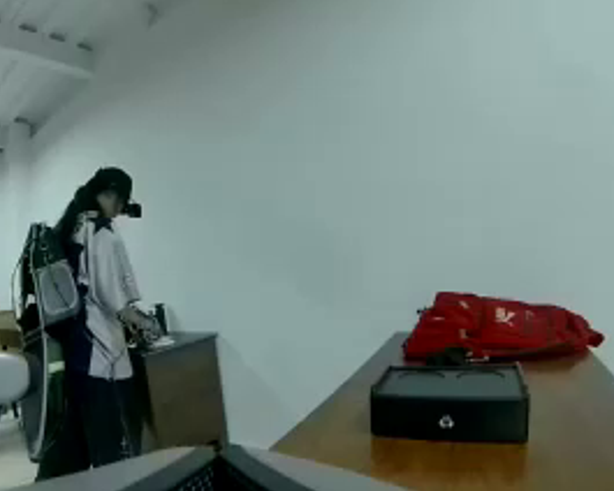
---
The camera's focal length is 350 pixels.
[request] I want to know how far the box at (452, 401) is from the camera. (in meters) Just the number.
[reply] 0.49
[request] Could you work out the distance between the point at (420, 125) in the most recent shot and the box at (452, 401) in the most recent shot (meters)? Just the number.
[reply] 1.05
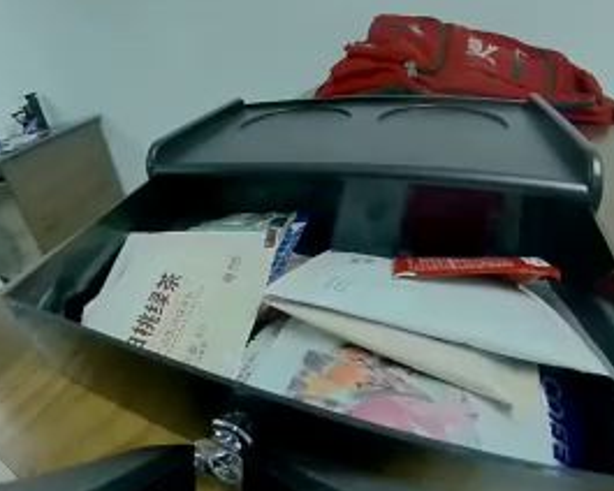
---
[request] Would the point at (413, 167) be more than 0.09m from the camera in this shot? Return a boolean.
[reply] True
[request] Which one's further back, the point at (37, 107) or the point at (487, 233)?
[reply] point at (37, 107)
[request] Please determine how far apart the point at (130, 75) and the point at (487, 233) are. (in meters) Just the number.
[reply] 1.30
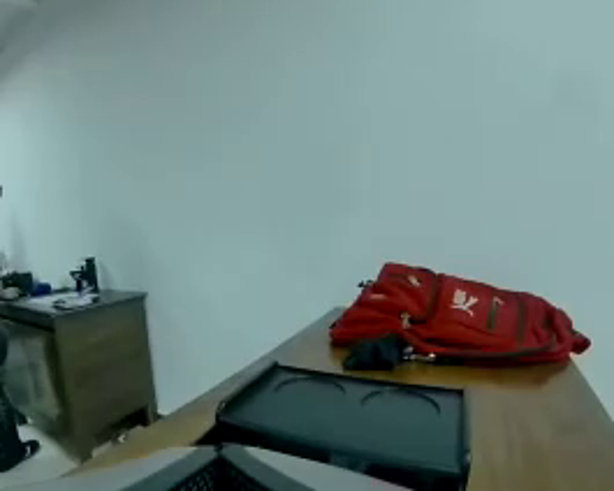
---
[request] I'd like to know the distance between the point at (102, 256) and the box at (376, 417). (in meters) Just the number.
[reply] 1.71
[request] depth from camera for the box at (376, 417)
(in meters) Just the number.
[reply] 0.32
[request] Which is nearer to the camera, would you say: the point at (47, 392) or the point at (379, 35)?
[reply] point at (379, 35)
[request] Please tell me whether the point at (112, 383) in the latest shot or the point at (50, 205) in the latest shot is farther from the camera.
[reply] point at (50, 205) in the latest shot
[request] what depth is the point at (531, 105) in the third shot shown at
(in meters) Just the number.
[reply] 0.86
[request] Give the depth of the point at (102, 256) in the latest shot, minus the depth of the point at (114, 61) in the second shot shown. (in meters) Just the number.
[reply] 0.53
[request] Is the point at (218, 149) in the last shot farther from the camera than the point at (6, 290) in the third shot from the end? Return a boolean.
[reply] False
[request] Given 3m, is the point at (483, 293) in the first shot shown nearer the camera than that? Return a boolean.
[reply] True
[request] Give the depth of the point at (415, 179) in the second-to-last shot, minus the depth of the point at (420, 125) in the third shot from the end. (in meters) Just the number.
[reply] -1.12
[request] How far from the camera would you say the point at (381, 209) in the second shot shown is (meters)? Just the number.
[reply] 0.18
